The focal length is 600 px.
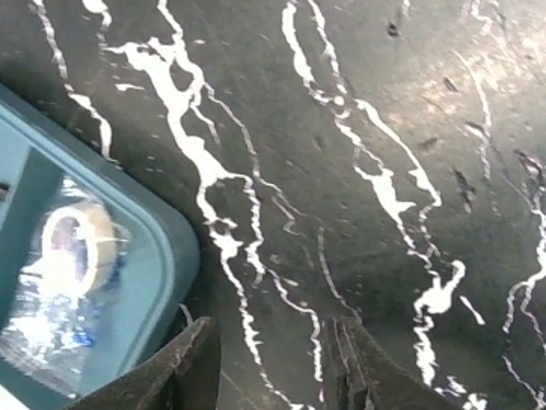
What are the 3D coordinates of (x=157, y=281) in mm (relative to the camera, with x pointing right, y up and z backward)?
(-46, -31, -241)

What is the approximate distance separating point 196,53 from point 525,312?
0.15 m

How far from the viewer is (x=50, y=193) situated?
252 mm

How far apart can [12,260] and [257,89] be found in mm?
130

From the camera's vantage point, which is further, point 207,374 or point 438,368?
point 438,368

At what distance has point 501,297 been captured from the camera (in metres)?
0.19

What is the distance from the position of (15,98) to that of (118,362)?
11.8cm

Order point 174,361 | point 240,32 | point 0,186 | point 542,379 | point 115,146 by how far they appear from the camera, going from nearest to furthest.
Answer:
1. point 174,361
2. point 542,379
3. point 240,32
4. point 115,146
5. point 0,186

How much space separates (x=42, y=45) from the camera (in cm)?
25.2

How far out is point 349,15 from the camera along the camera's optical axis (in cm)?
20.1

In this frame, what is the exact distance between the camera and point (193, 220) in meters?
0.23

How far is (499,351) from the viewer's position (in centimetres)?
19.1

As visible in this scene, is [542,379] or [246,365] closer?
[542,379]

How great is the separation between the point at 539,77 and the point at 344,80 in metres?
0.06

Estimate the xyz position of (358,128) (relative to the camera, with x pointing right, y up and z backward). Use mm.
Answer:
(29, 25, -203)

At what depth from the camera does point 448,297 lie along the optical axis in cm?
19.6

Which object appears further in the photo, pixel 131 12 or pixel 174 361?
pixel 131 12

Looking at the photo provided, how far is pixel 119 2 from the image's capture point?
235mm

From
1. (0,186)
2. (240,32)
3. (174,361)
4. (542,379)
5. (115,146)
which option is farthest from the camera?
(0,186)

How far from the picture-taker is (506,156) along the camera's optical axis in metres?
0.18

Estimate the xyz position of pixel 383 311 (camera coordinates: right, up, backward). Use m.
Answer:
(0.039, -0.038, -0.206)

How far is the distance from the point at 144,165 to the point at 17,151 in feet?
0.21
